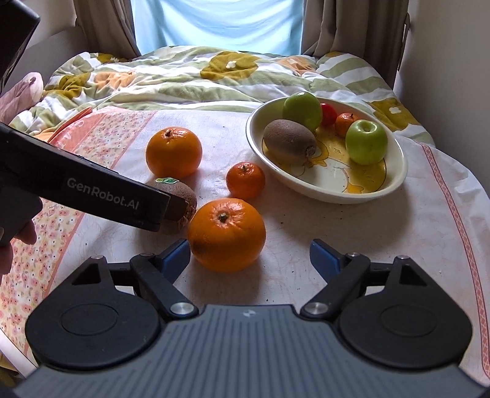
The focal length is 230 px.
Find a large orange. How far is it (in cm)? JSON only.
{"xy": [227, 231], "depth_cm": 15.3}
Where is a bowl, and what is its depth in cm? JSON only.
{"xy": [330, 177], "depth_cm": 24.1}
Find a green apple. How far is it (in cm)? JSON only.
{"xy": [366, 138], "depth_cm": 22.5}
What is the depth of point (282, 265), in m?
0.181
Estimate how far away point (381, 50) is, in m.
0.990
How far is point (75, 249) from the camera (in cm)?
17.9
